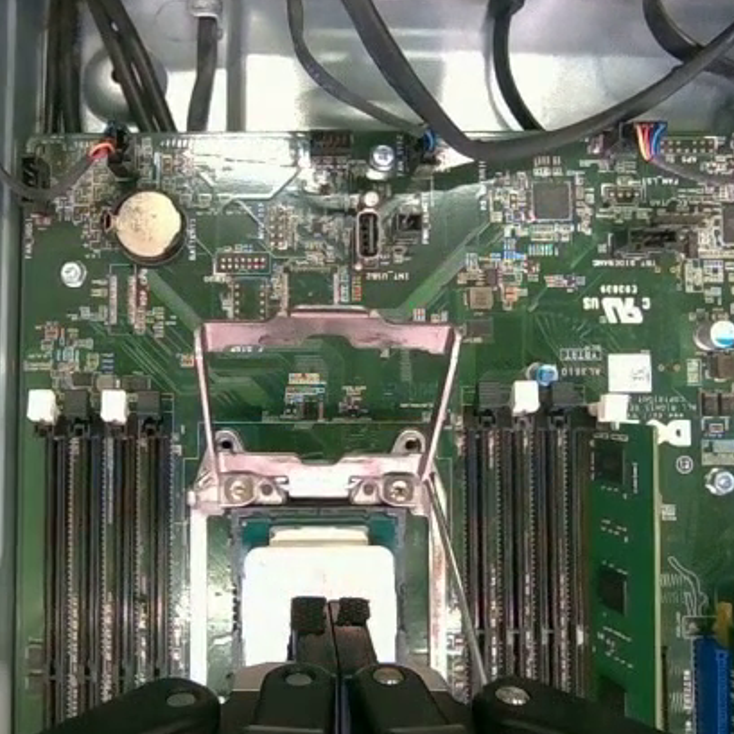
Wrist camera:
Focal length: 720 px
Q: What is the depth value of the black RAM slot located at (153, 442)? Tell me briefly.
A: Estimated at 21.1 centimeters.
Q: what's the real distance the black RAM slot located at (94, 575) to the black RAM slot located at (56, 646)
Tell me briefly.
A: Looks like 2.5 centimeters.
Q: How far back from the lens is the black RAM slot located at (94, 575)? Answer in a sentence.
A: I'd estimate 20.7 centimeters.
